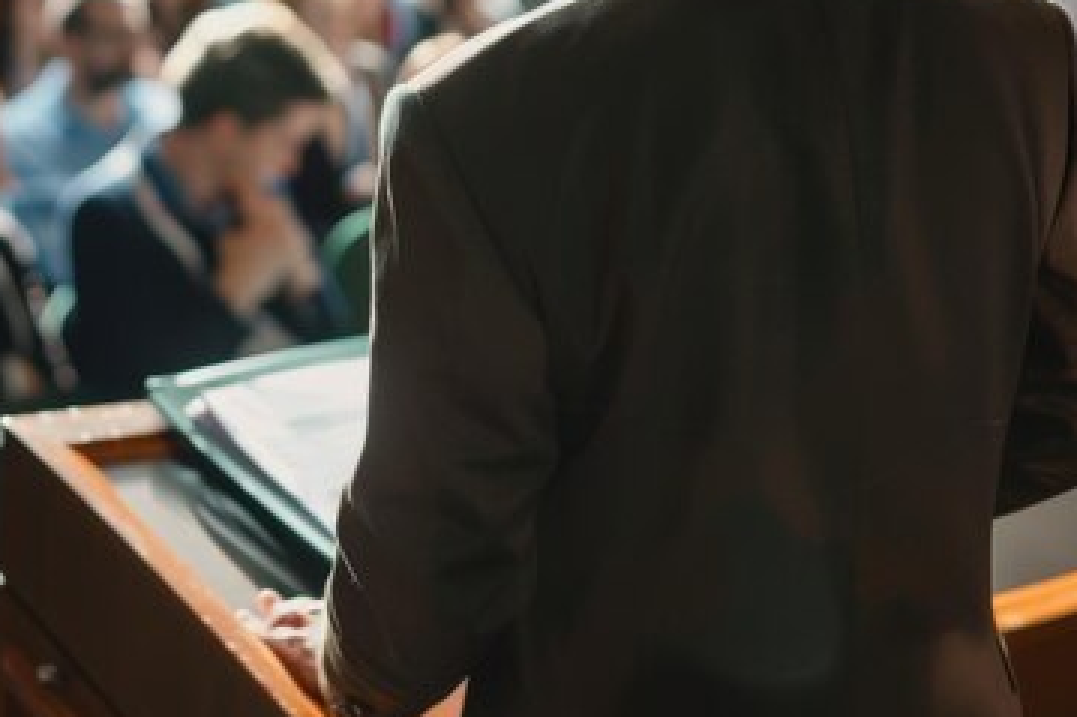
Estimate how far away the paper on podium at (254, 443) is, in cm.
155.9
